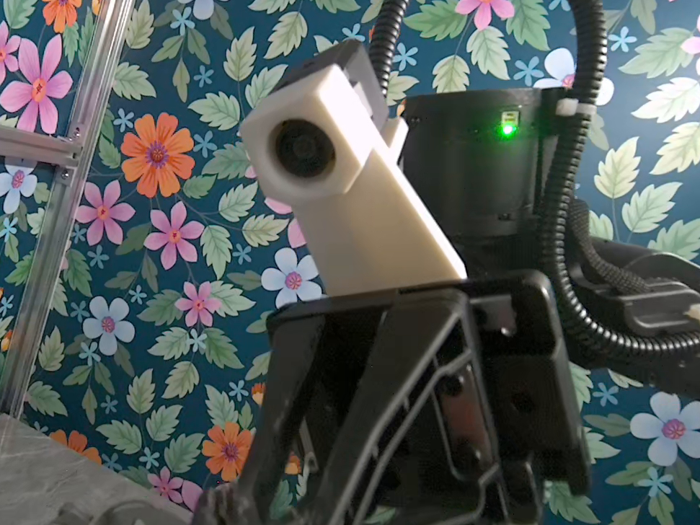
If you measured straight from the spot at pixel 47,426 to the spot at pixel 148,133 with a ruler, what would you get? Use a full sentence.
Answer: In the real scene, the spot at pixel 47,426 and the spot at pixel 148,133 are separated by 48.1 cm, point to point.
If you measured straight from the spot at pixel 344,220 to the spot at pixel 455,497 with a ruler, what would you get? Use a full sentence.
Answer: In the real scene, the spot at pixel 344,220 and the spot at pixel 455,497 are separated by 8.3 cm, point to point.
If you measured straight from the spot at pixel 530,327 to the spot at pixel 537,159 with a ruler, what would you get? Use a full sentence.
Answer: In the real scene, the spot at pixel 530,327 and the spot at pixel 537,159 are separated by 8.8 cm, point to point.
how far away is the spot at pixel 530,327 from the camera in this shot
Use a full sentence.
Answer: Seen from the camera, the spot at pixel 530,327 lies at a depth of 16.6 cm.
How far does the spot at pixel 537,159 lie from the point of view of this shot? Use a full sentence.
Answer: Relative to the camera, the spot at pixel 537,159 sits at a depth of 22.8 cm.
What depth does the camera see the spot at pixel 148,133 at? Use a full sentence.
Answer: The distance from the camera to the spot at pixel 148,133 is 67.7 cm.
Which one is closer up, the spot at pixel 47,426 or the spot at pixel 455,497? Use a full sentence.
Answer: The spot at pixel 47,426 and the spot at pixel 455,497 differ in depth, and the closer of them is the spot at pixel 455,497.
